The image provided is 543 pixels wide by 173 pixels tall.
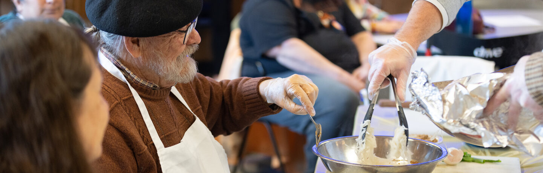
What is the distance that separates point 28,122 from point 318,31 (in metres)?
2.18

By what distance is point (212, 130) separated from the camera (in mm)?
1496

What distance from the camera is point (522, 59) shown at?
32.6 inches

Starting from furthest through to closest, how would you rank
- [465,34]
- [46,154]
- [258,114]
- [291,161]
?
[291,161] > [465,34] > [258,114] > [46,154]

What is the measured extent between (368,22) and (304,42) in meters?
1.01

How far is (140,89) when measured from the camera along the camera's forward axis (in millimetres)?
1123

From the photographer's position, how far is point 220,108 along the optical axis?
4.72 feet

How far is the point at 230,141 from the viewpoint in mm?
2986

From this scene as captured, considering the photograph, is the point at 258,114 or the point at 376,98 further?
the point at 258,114

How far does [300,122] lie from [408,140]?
1202mm

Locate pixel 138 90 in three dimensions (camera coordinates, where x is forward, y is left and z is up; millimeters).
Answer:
(1120, 345, -9)

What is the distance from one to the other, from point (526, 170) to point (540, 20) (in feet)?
6.81

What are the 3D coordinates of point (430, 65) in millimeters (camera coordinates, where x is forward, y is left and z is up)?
(2008, -736, 97)

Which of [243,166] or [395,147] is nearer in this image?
[395,147]

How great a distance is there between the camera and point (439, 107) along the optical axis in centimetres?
87

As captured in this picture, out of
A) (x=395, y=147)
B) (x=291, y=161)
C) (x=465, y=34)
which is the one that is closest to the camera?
(x=395, y=147)

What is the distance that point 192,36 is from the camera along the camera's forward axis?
122 centimetres

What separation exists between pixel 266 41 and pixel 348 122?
2.20ft

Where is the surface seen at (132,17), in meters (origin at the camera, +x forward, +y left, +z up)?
(1.03, 0.33, 0.16)

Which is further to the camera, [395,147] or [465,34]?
[465,34]

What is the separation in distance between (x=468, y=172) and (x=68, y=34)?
990mm

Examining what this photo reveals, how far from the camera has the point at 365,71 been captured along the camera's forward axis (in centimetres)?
260

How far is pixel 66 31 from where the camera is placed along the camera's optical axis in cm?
62
